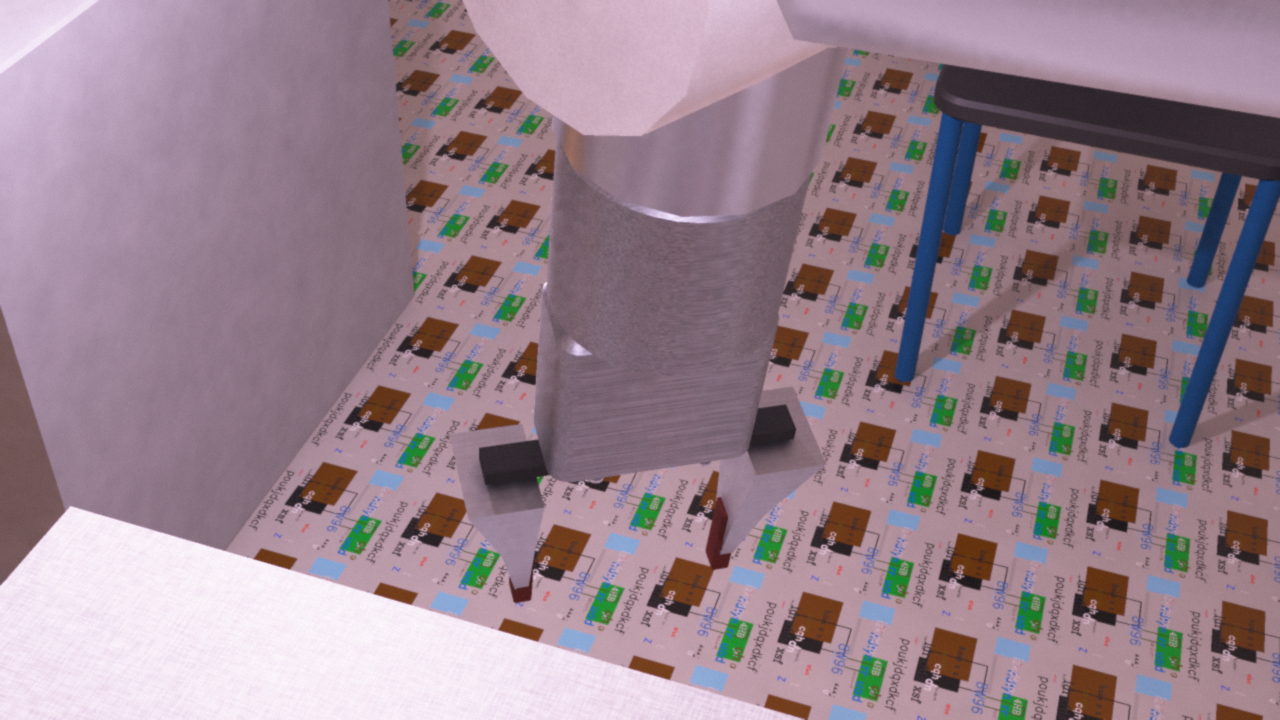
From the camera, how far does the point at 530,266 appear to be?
2313 millimetres

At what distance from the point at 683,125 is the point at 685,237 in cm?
3.5

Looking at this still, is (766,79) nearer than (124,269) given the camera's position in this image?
Yes

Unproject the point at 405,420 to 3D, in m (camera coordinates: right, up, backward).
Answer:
(-0.318, -0.082, -2.043)

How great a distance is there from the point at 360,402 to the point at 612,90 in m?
1.807

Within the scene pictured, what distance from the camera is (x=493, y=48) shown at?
331 mm

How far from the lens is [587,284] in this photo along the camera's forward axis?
38.0cm

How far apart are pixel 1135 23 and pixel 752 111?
11.2cm

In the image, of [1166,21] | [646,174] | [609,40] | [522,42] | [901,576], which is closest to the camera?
[1166,21]

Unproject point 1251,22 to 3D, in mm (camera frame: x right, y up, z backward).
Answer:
(87, 48, -215)

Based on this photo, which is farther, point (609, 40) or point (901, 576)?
point (901, 576)

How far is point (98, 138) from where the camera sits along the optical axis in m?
1.416

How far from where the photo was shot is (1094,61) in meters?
0.244

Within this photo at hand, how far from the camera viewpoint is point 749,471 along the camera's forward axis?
1.547 ft

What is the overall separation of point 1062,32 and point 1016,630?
5.386 feet

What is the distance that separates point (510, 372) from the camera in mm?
2124

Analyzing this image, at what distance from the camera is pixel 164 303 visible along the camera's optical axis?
62.69 inches

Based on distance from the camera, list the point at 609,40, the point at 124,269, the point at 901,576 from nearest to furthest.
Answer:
the point at 609,40
the point at 124,269
the point at 901,576

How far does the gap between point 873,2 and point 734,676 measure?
1526mm

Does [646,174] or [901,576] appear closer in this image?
[646,174]

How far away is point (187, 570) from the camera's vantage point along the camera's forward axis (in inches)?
38.70

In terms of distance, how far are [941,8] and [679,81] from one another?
2.11 inches

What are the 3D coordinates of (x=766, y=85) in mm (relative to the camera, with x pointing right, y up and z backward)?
(27, 59, -324)
